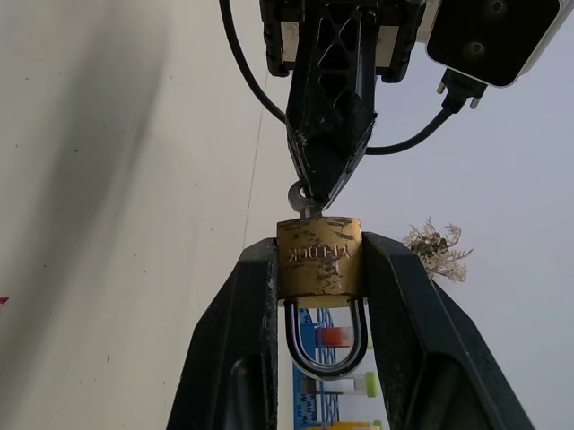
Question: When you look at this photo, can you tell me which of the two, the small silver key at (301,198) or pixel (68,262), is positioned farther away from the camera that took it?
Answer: pixel (68,262)

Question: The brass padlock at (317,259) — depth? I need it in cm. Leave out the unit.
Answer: 9

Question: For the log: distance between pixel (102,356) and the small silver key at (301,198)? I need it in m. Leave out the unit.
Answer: 0.16

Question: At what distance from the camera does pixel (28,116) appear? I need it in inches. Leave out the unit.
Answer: 7

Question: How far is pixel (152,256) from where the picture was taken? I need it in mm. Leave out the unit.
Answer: 241

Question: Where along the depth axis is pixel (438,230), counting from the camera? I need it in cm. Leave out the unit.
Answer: 80

